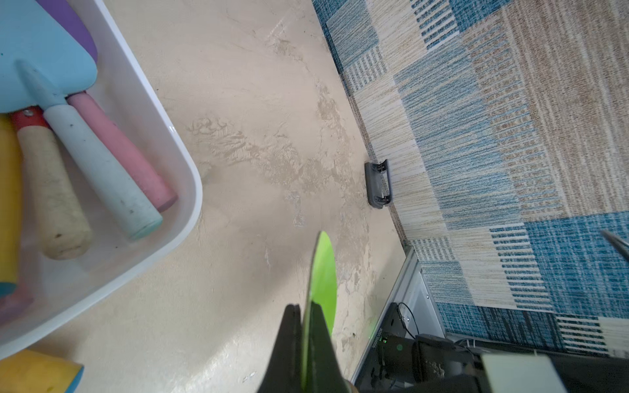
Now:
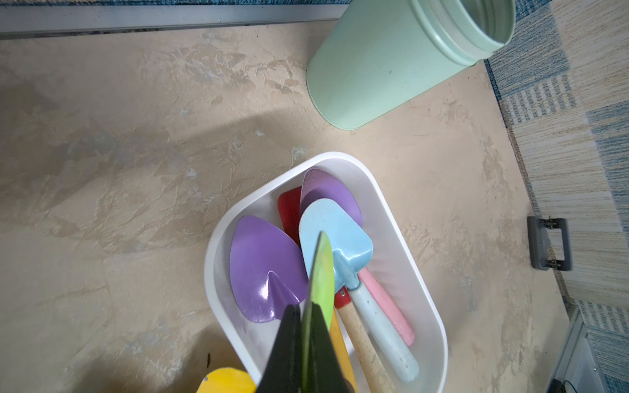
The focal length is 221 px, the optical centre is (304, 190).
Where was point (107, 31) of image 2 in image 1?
out of view
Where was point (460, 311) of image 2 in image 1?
[283, 222]
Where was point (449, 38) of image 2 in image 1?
out of view
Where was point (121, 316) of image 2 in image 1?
out of view
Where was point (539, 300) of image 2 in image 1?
[376, 233]
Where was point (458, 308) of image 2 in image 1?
[281, 218]
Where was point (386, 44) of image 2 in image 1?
out of view
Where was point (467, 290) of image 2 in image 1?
[294, 205]
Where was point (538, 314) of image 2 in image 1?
[375, 244]
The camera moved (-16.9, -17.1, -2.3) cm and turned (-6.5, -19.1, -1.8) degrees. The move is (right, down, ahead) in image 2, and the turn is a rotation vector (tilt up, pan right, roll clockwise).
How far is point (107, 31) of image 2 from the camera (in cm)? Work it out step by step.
Same point in image 1: out of view, so can't triangulate
Depth ≈ 18.7 cm
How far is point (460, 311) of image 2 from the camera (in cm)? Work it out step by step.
Same point in image 1: (283, 222)
Lens distortion: small, but non-square pixels can throw off triangulation
Depth ≈ 34.6 cm
